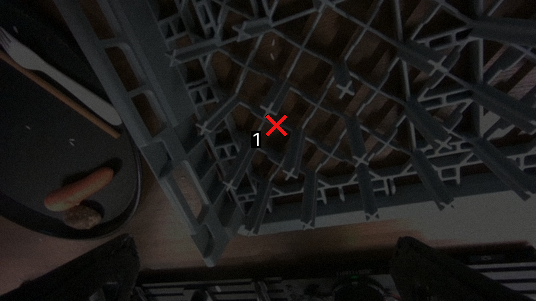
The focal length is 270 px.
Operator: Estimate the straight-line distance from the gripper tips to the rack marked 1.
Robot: 20 centimeters
